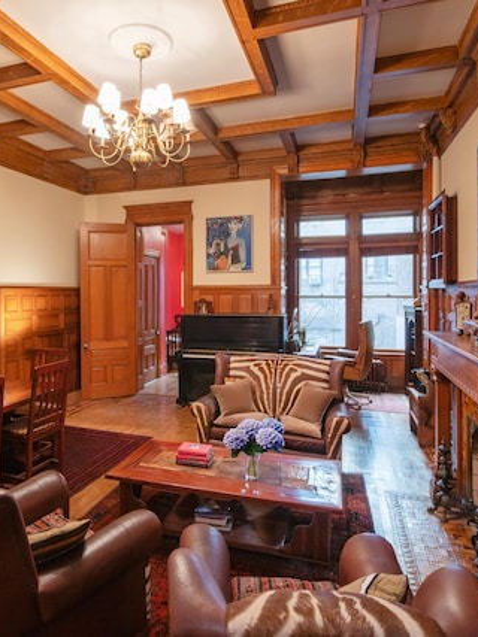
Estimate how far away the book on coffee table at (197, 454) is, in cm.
267.8
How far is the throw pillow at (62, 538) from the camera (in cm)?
148.5
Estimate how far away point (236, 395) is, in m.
3.67
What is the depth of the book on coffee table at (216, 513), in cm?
251.8
